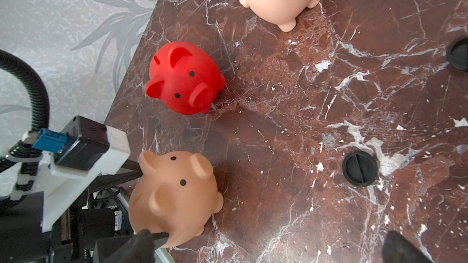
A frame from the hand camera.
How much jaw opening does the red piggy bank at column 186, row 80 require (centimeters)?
10.7 centimeters or so.
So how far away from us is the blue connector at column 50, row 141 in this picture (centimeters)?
Somewhere near 17.7 centimeters.
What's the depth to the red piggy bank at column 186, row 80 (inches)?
Maybe 12.9 inches.
